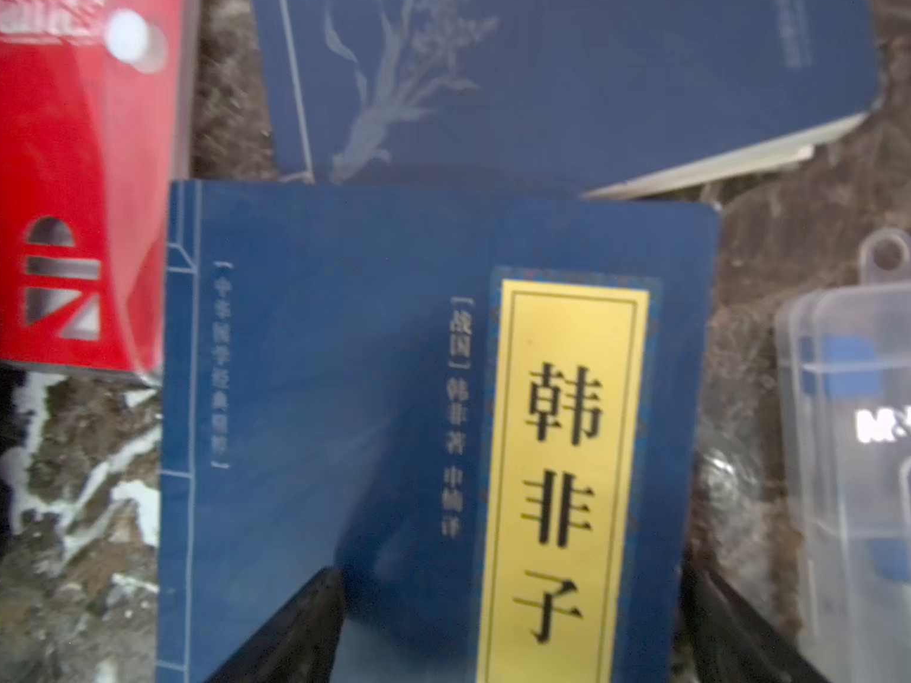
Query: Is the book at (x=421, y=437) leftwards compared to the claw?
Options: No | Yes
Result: Yes
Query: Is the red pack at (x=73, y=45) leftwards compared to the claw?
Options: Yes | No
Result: Yes
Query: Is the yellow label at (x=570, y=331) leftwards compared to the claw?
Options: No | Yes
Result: No
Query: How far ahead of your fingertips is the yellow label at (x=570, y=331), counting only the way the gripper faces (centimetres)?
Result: 0.9 centimetres
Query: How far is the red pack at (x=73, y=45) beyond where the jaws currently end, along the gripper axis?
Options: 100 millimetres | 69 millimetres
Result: 69 millimetres
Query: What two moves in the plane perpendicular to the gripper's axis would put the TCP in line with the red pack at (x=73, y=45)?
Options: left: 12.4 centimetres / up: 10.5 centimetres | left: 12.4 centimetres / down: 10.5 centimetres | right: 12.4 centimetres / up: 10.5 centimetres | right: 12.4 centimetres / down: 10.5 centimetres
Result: left: 12.4 centimetres / up: 10.5 centimetres
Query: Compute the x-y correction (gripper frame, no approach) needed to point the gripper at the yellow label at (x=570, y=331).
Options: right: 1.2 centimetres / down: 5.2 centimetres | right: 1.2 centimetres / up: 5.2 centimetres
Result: right: 1.2 centimetres / up: 5.2 centimetres
